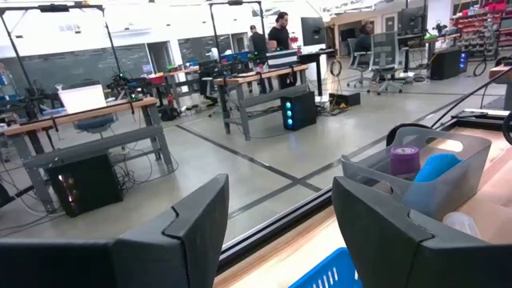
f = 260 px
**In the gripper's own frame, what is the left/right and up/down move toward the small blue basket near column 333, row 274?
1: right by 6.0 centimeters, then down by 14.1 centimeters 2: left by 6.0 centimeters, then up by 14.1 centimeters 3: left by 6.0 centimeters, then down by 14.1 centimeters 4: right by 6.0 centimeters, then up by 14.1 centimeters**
1

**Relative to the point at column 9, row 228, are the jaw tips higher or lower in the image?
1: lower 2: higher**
2

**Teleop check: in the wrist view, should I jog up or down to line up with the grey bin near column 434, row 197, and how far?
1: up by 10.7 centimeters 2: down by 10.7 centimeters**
2

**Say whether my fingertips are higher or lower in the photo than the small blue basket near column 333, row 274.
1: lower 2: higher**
2

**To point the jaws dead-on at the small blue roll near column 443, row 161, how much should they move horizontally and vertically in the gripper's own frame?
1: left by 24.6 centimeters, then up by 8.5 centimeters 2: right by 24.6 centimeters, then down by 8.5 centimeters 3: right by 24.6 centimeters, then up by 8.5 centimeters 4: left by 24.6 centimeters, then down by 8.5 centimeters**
2

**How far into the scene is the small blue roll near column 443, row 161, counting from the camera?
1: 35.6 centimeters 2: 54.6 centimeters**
1

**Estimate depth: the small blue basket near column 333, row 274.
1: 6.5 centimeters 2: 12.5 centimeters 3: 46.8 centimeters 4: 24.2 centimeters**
4

